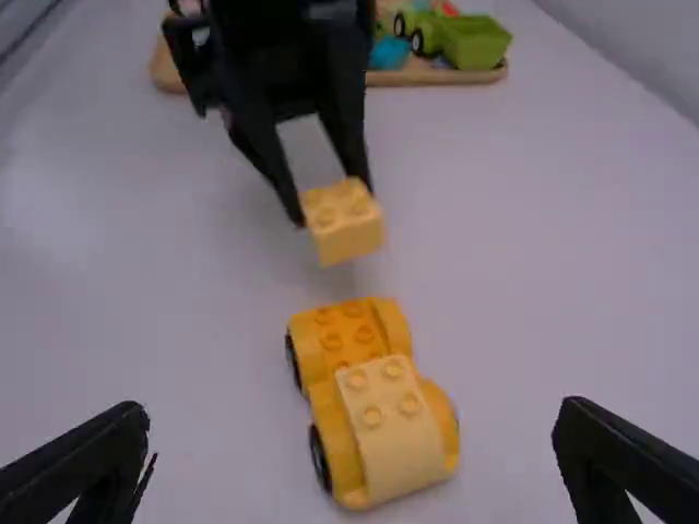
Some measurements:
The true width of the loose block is 3 centimetres.
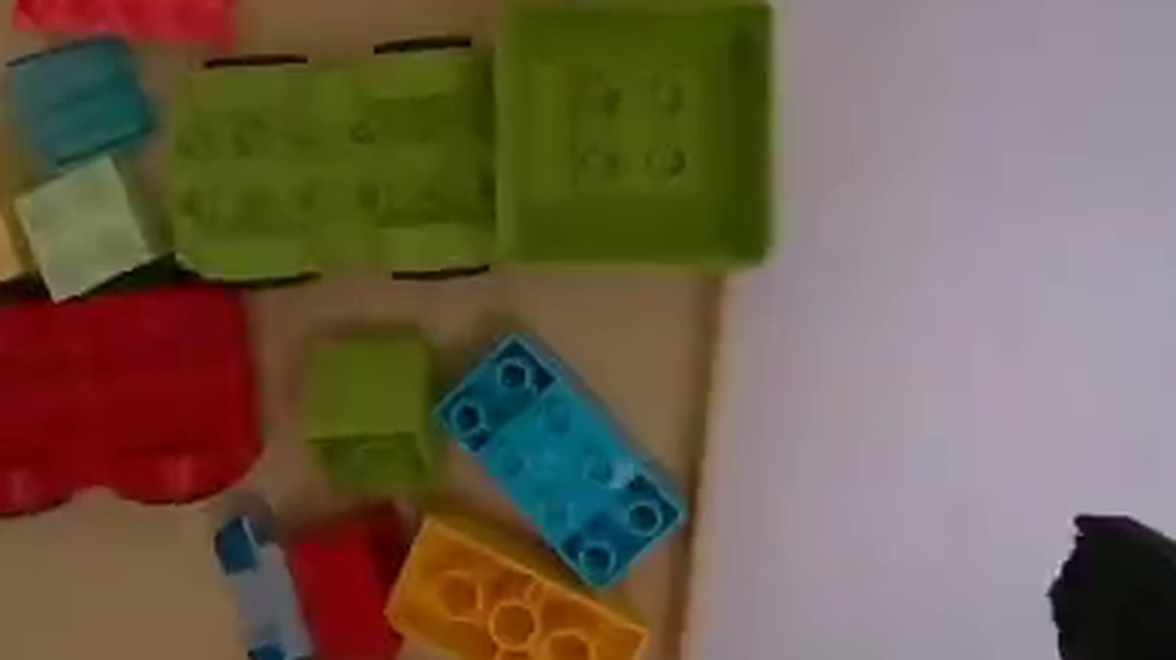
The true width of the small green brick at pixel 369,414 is 4 centimetres.
